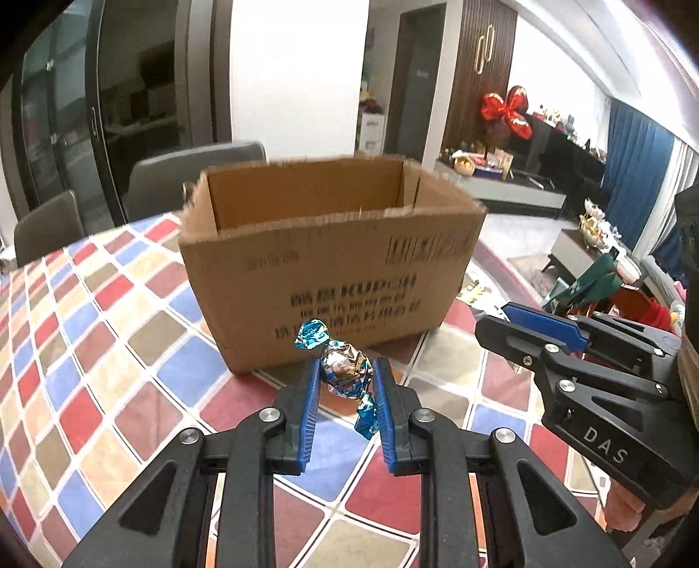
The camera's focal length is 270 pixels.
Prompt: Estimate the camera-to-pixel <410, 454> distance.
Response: 65 mm.

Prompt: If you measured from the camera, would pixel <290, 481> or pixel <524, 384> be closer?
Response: Pixel <290, 481>.

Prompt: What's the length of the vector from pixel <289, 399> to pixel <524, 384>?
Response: 280 mm.

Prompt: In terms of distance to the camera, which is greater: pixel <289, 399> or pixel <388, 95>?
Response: Pixel <388, 95>.

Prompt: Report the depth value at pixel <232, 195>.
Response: 250 mm.

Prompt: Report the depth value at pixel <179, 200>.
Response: 507 mm.

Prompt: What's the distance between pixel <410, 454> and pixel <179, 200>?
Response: 657 mm.

